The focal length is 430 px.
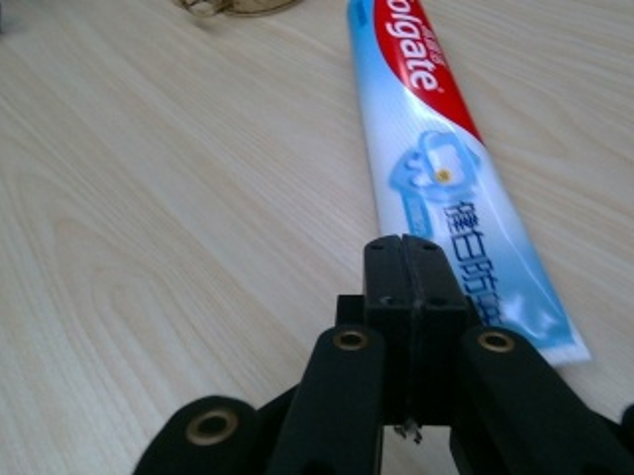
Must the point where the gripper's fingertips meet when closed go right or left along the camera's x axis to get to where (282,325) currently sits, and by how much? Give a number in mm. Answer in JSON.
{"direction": "left", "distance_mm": 31}

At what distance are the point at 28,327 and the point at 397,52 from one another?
0.597ft

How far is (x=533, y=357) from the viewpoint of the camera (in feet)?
0.206

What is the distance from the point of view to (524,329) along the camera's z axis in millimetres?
125

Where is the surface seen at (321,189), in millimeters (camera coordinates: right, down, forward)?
(2, -21, 184)

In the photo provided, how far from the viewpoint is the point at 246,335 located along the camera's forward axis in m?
0.154

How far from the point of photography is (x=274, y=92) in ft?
0.738

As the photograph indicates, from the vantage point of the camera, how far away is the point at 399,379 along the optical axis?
0.076 metres

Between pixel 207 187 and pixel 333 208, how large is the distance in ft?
0.196

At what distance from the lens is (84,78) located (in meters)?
0.260

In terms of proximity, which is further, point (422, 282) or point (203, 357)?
point (203, 357)

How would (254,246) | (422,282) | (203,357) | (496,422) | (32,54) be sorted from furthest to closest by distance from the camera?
(32,54) → (254,246) → (203,357) → (422,282) → (496,422)

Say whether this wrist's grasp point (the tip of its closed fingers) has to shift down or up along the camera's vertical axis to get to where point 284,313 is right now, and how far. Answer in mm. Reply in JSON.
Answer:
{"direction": "down", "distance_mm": 21}

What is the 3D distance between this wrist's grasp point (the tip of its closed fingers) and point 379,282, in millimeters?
29

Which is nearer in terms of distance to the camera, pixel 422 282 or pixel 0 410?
pixel 422 282

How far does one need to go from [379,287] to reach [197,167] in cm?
14.7

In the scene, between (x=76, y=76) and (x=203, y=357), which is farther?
(x=76, y=76)

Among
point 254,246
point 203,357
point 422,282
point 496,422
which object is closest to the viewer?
point 496,422

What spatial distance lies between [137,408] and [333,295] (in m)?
0.075

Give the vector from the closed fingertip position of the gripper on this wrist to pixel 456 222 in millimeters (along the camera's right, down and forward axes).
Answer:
(28, -11, 30)

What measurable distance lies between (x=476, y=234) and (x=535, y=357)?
80mm

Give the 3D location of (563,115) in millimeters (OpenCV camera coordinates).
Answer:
(111, -55, 183)

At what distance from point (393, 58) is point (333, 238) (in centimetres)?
8.1

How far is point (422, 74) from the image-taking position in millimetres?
171

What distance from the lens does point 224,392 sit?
14.5 centimetres

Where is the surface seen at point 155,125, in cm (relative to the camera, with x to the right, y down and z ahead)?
(-8.1, -5.7, 22.6)

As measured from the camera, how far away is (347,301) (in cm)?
9.0
